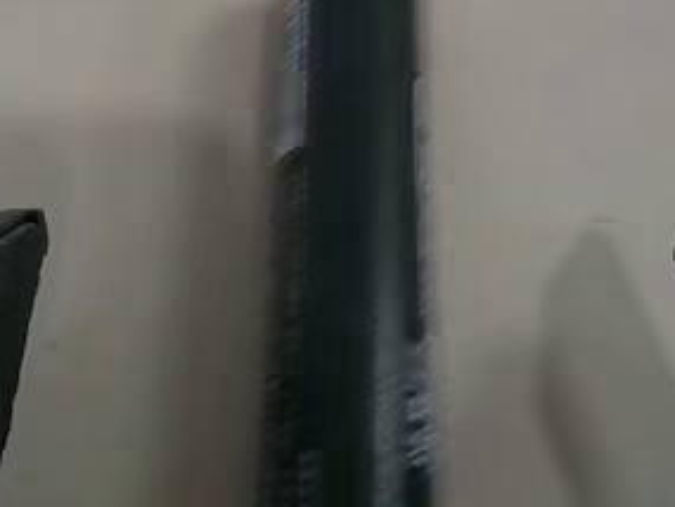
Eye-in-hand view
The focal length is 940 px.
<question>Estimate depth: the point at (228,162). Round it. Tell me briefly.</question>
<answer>Around 13 centimetres.</answer>
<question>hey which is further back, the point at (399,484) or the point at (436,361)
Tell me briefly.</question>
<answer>The point at (436,361) is deeper.</answer>
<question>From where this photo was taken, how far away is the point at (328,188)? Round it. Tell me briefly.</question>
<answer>11 centimetres.</answer>
